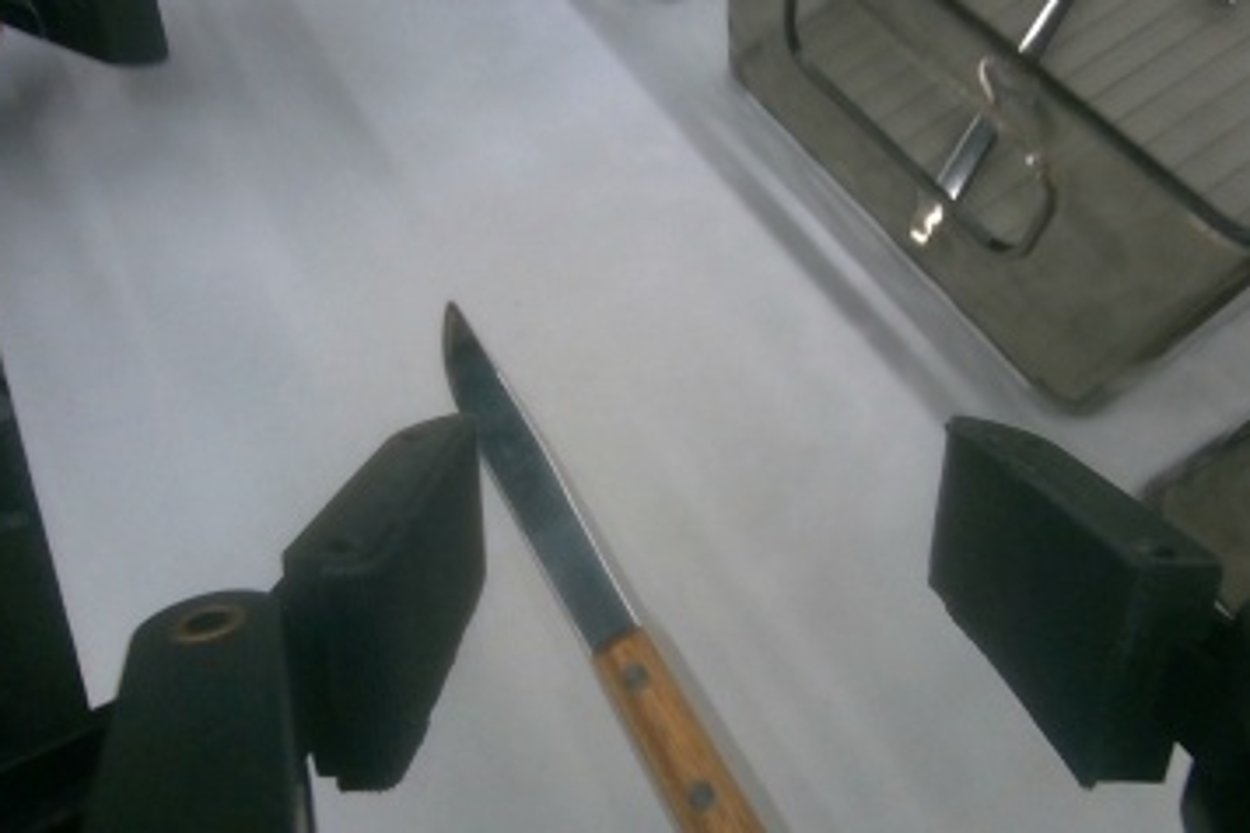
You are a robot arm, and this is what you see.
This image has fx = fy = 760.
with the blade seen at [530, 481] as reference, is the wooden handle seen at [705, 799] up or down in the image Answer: Down
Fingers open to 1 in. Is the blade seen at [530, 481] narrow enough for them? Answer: Yes
